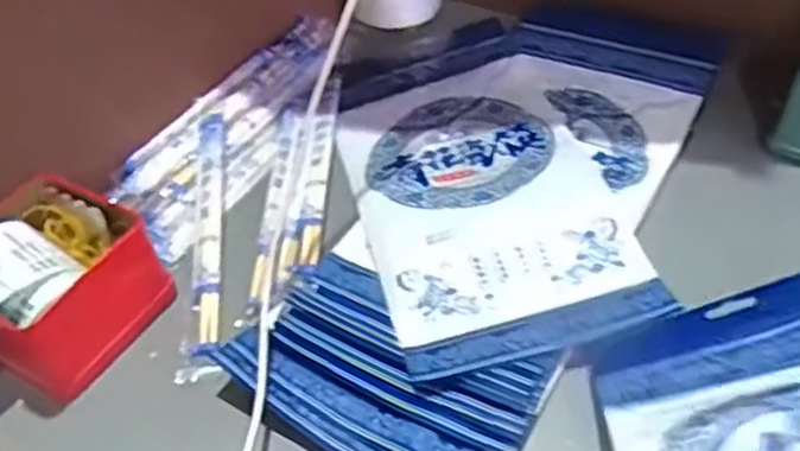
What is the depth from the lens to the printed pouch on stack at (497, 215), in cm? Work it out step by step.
Opposite edges: (357, 205), (702, 99)
Real span across the view ≈ 22.9 cm
Span in pixels = sqrt((702 - 357)^2 + (205 - 99)^2) = 361 px
Focal length ≈ 850 px
Distance = focal length * real span / span in pixels = 850 * 22.9 / 361 = 53.9 cm
